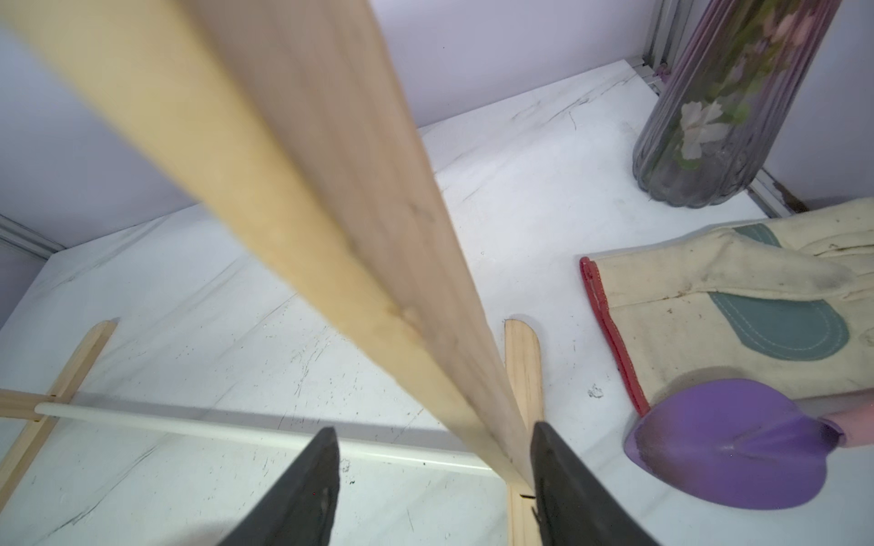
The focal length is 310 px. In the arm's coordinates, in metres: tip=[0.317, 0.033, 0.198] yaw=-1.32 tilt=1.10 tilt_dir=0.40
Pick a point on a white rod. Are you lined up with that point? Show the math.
White rod: at (453, 461)
Going straight down, the gripper lands at: (497, 476)
Gap right in the image ≈ -0.035 m
Gap up in the image ≈ 0.010 m
Image right, in the arm's axes = (cos(yaw), sin(yaw)) = (cos(-1.32), sin(-1.32)) = (0.248, -0.969)
Image up, in the arm's axes = (-sin(yaw), cos(yaw)) = (0.969, 0.248)
Move = gap right × image right + gap up × image up = -0.035 × (0.248, -0.969) + 0.010 × (0.969, 0.248) = (0.001, 0.036) m
New position = tip + move = (0.317, 0.033) + (0.001, 0.036) = (0.318, 0.069) m
Distance to move = √(0.001² + 0.036²) = 0.036 m
Lined up (within 0.02 m)? 0.036 ≥ 0.02, so no
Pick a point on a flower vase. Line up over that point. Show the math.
Flower vase: at (708, 135)
Going straight down, the gripper lands at: (497, 476)
Gap right in the image ≈ 0.206 m
Gap up in the image ≈ 0.215 m
Image right, in the arm's axes = (cos(yaw), sin(yaw)) = (cos(-1.32), sin(-1.32)) = (0.248, -0.969)
Image up, in the arm's axes = (-sin(yaw), cos(yaw)) = (0.969, 0.248)
Move = gap right × image right + gap up × image up = 0.206 × (0.248, -0.969) + 0.215 × (0.969, 0.248) = (0.259, -0.146) m
New position = tip + move = (0.317, 0.033) + (0.259, -0.146) = (0.576, -0.113) m
Distance to move = √(0.259² + (-0.146)²) = 0.297 m
Lined up to begin with (within 0.02 m)? 0.297 ≥ 0.02, so no
